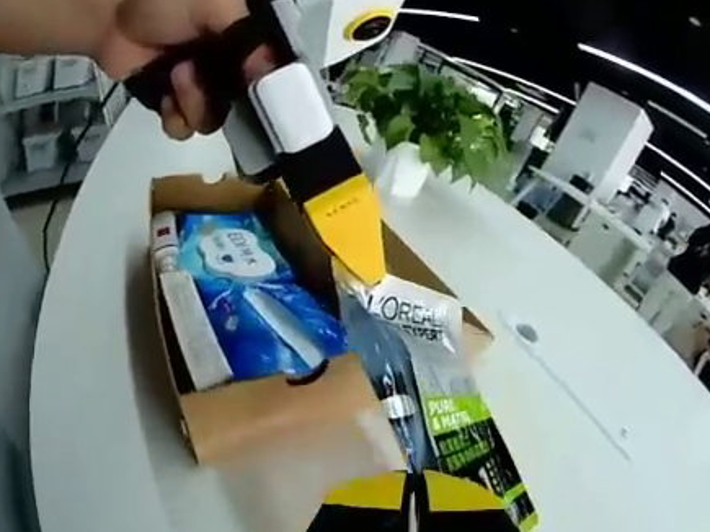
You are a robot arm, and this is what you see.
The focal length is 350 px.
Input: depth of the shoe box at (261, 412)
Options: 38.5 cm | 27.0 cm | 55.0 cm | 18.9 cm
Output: 18.9 cm
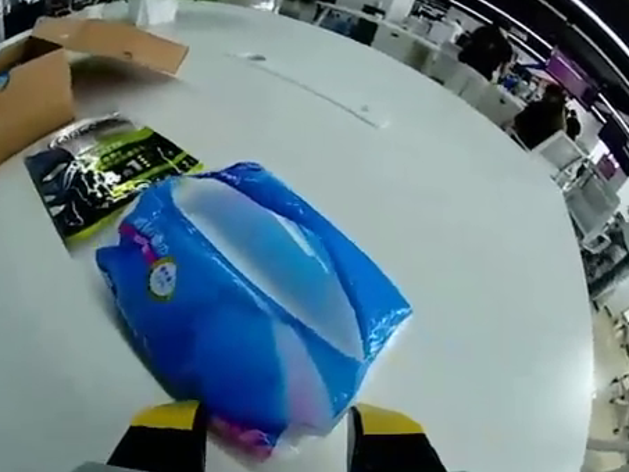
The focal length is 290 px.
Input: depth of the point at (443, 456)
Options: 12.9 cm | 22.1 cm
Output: 12.9 cm
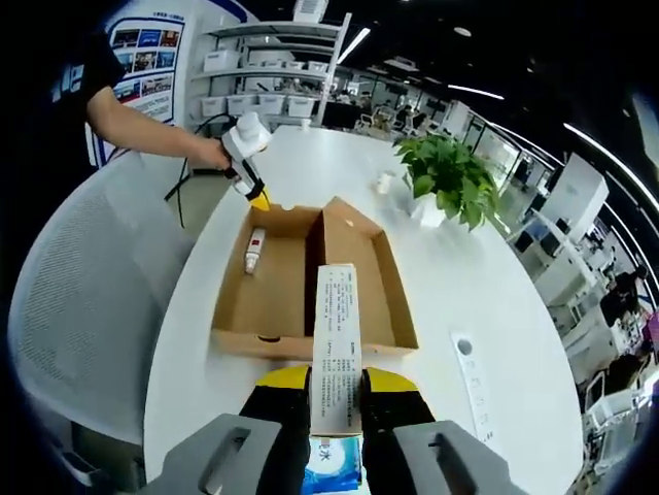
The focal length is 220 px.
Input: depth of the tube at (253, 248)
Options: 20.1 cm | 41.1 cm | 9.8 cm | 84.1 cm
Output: 41.1 cm
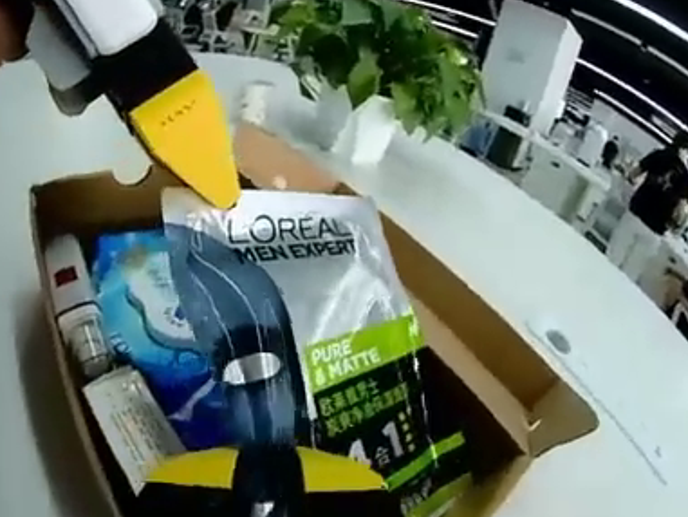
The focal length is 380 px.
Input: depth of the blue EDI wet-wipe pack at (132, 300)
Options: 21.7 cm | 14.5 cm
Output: 21.7 cm
